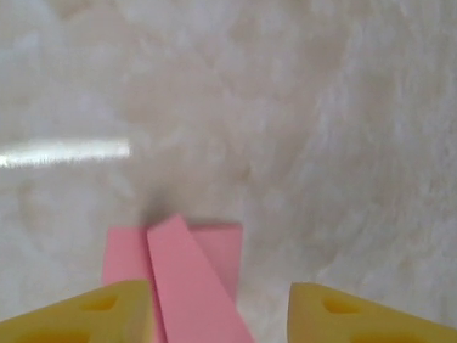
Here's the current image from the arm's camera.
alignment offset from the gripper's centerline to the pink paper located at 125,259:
0.048 meters to the left, 0.093 meters down
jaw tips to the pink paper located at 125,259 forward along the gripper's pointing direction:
0.118 meters
